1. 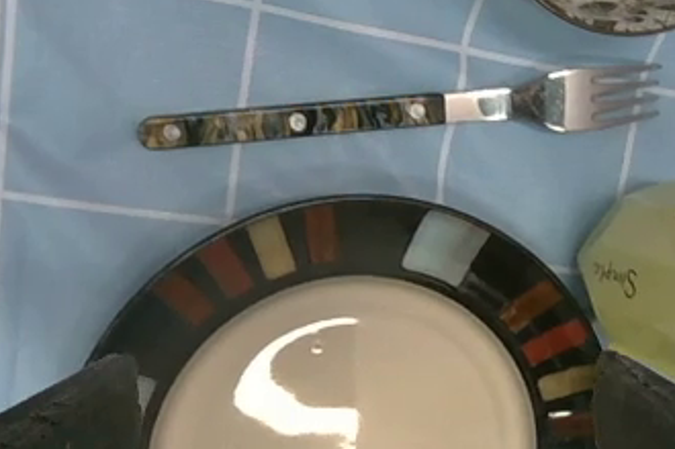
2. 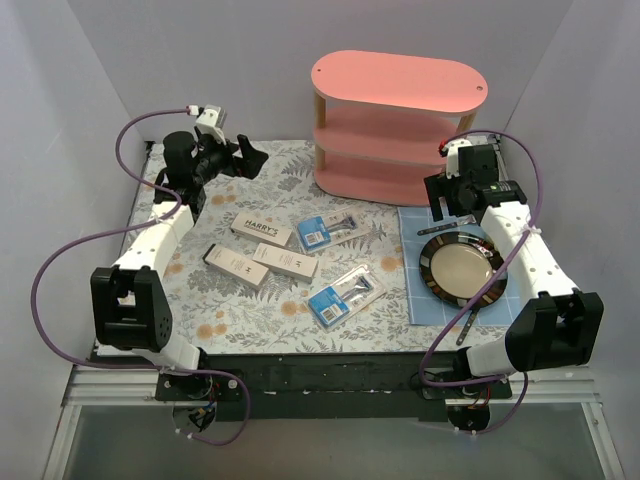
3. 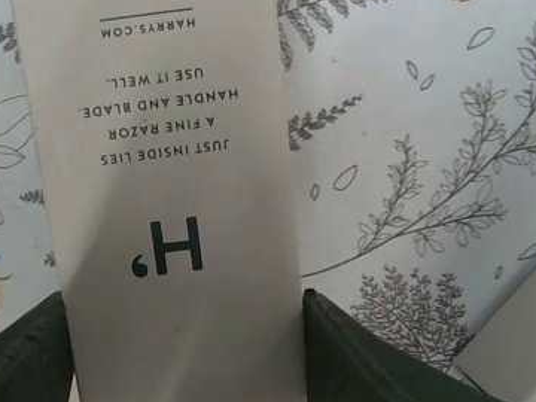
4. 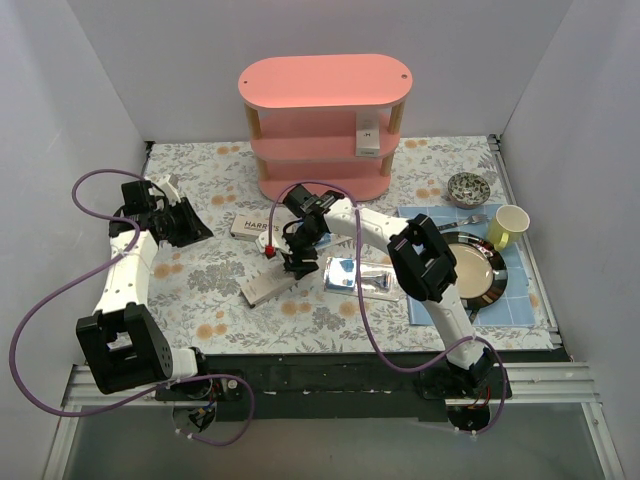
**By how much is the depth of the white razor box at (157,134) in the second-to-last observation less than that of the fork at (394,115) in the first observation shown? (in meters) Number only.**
0.181

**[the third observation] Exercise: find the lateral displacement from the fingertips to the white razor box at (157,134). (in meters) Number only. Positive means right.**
-0.007

